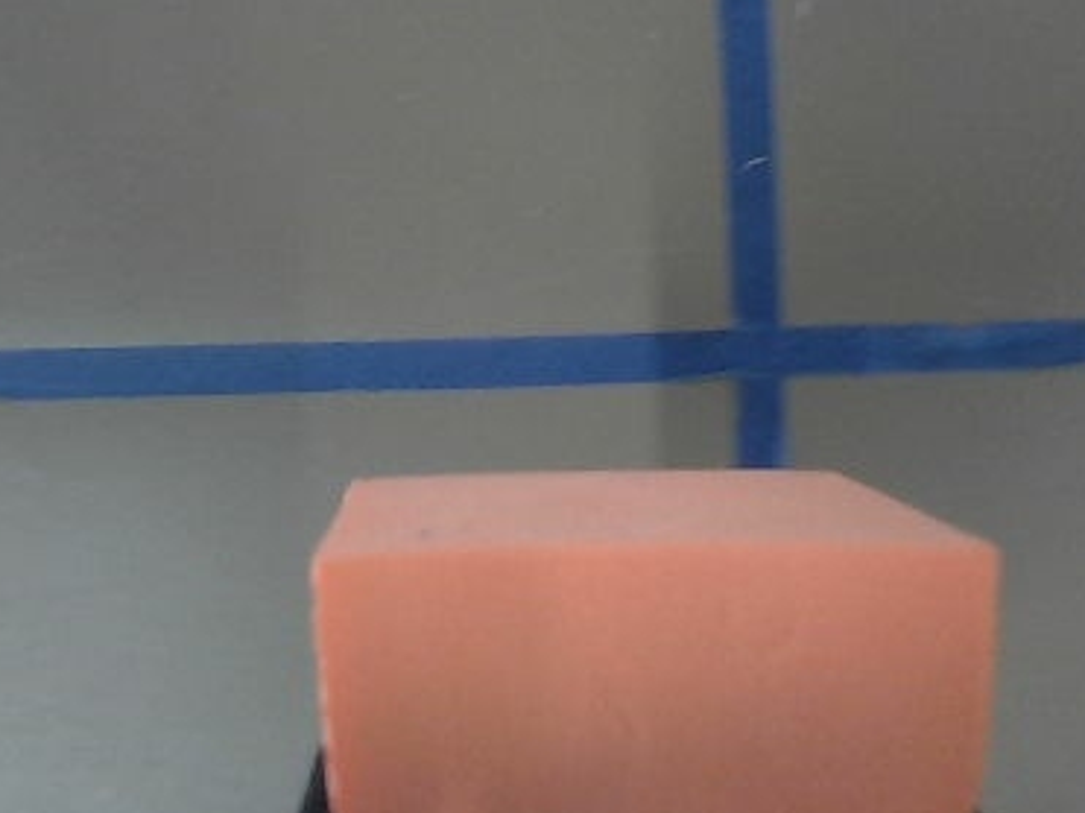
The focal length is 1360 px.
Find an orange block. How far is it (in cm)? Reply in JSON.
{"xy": [662, 715], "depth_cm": 12.1}
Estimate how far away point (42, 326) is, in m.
0.270
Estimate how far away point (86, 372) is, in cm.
26.9
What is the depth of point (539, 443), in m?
0.267
